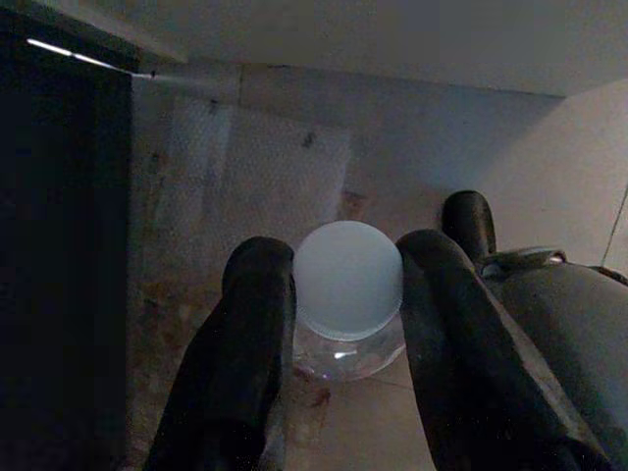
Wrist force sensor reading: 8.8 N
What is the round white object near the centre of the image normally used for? Closing a container.
i need the depth for the white cap at 347,279 9.5 cm
Along the optical axis, what's the offset from pixel 442,18 to pixel 347,34? 9.2 cm
Which object has the greater depth, pixel 409,343 or pixel 499,130? pixel 499,130
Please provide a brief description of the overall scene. Two black gripper fingers hold a clear container with a round white cap in a dimly lit space. Below is a pale surface partly covered by a translucent, textured sheet, with brownish marks nearby. A dark panel stands on the left, and a rounded grey object with a black protruding part is visible on the right.
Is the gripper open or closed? Partly closed, around a container.
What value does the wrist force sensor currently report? 8.8 N
What's the depth of pixel 544,263 in this frame? 29.1 cm
